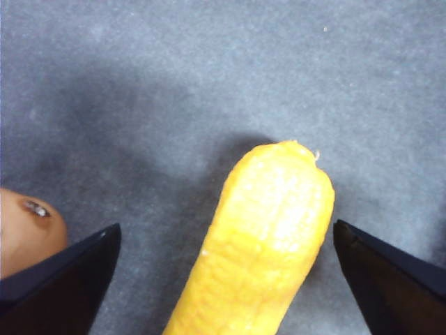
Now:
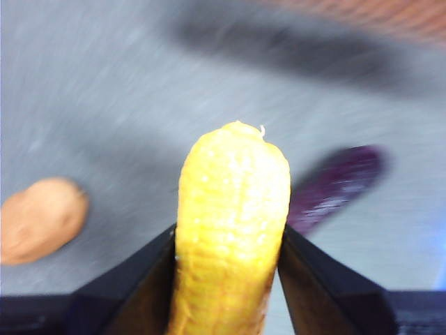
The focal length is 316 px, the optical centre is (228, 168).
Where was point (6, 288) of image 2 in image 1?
out of view
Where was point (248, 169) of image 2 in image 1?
moved
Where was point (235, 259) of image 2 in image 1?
moved
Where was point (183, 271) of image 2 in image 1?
moved
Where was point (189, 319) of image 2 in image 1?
moved
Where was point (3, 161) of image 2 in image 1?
out of view
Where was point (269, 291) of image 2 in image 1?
moved
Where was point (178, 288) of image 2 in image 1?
moved
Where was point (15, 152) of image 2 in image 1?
out of view
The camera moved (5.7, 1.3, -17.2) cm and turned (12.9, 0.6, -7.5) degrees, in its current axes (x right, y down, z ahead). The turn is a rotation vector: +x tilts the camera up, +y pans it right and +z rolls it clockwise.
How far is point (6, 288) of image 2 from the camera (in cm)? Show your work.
Same point in image 1: out of view, so can't triangulate
Depth by eye ≈ 30.8 cm
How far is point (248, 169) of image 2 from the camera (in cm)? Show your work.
Same point in image 1: it moved, so can't triangulate
Depth by eye ≈ 9.8 cm
